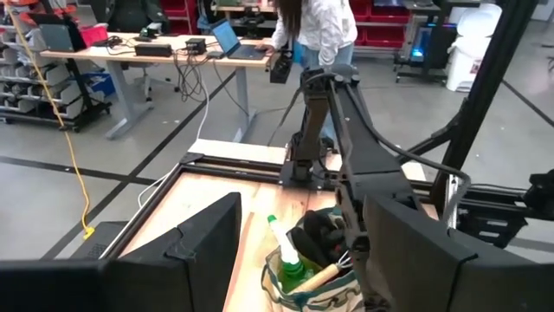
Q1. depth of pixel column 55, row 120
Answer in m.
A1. 2.71 m

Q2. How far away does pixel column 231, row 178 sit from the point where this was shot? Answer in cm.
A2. 84 cm

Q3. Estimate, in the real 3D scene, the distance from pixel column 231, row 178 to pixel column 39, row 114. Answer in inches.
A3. 117 in

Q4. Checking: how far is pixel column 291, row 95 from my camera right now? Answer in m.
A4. 3.41 m

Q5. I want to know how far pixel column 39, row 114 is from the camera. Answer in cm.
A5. 274 cm

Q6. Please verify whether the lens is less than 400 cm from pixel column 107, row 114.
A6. yes

